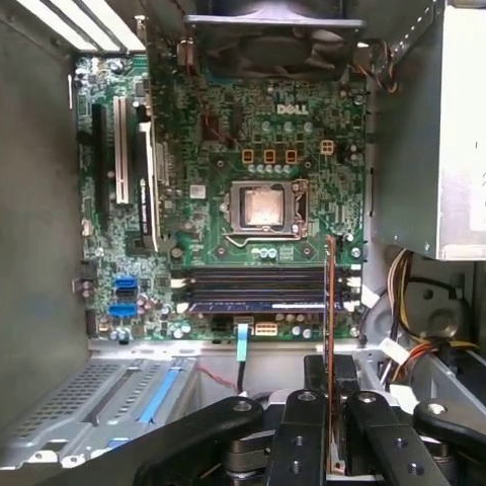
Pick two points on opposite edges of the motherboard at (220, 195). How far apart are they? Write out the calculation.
True size ≈ 24.4 cm
Opposite edges: (81, 195), (363, 195)
Size in pixels = 363 − 81 = 282 px
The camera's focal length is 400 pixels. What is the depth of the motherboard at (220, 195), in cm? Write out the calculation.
Depth = focal length × true size ÷ size in pixels = 400 × 24.4 ÷ 282 = 34.6 cm
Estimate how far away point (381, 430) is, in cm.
9.6
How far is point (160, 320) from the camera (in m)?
0.356
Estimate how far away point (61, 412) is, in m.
0.270
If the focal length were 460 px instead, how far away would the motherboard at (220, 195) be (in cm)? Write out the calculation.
Depth = focal length × true size ÷ size in pixels = 460 × 24.4 ÷ 282 = 39.8 cm
